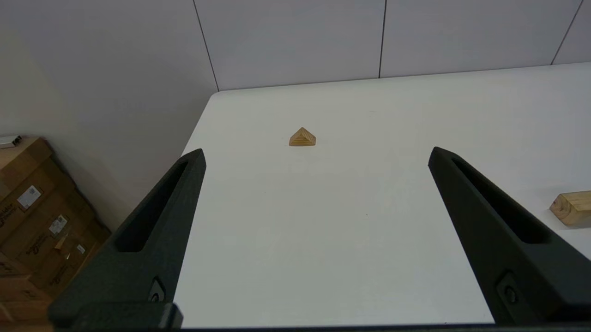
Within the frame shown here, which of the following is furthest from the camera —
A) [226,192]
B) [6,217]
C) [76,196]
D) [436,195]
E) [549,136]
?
[76,196]

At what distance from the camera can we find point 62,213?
0.989m

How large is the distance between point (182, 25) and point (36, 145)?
2.125 ft

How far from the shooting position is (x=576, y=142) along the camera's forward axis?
19.39 inches

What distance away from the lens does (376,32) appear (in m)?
0.654

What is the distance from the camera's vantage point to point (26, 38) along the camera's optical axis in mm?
675

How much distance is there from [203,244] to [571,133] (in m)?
0.632

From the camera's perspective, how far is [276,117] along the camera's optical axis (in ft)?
2.033

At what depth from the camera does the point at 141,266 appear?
68 mm

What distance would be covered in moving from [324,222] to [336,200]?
0.043 m

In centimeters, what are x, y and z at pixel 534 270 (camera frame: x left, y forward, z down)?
(-5.2, 6.6, 2.2)

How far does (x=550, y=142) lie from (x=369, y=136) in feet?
0.984

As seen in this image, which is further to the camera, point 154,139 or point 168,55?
point 154,139

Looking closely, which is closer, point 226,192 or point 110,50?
point 226,192

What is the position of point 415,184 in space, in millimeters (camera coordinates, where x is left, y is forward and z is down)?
(-173, 446, 21)

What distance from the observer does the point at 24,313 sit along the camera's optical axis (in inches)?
39.45

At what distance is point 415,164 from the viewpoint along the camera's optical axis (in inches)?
18.84

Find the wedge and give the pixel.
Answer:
(302, 137)
